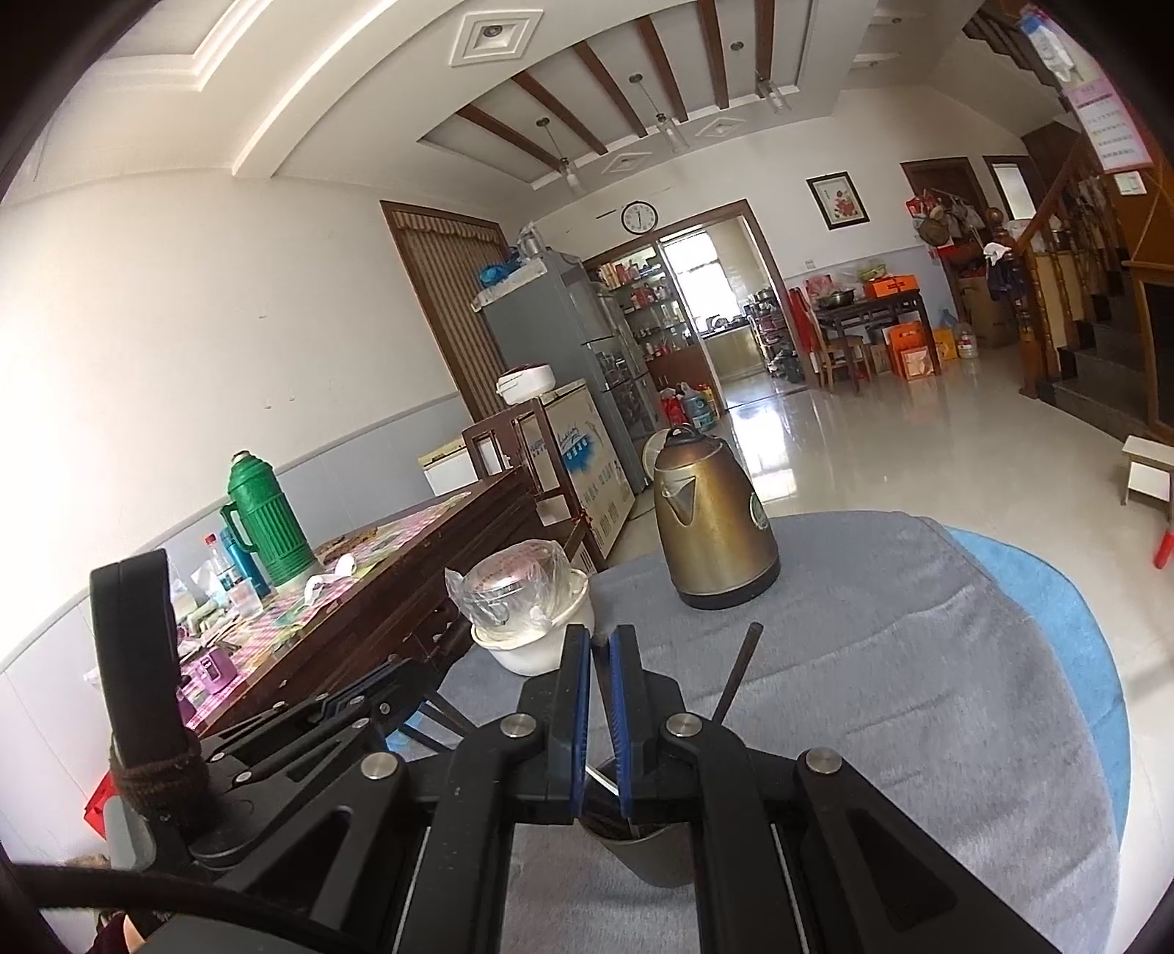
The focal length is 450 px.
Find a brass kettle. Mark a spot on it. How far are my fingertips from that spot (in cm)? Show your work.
Where the fingertips would meet: pixel (597, 642), depth ≈ 12.9 cm
Brass kettle: pixel (719, 544), depth ≈ 53.7 cm
Forward = object depth − fingertip depth = 53.7 − 12.9 = 40.8 cm
Right of the fingertips ≈ 15.2 cm
Down from the fingertips ≈ -0.4 cm
Straight-line distance = √(forward² + right² + down²) = √(40.8² + 15.2² + (-0.4)²) = 43.5 cm
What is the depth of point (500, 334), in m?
2.89
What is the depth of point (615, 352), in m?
3.27
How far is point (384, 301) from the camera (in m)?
2.06
